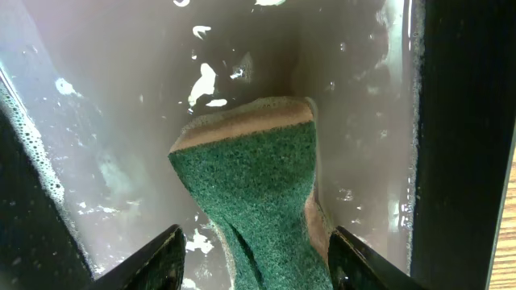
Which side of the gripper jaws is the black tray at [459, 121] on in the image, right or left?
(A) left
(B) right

(B)

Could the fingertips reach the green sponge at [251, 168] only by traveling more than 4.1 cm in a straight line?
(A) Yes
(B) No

(B)

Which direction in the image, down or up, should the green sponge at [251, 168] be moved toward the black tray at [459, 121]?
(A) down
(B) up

(B)

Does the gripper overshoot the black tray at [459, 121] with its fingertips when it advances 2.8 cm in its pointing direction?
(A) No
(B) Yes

(B)

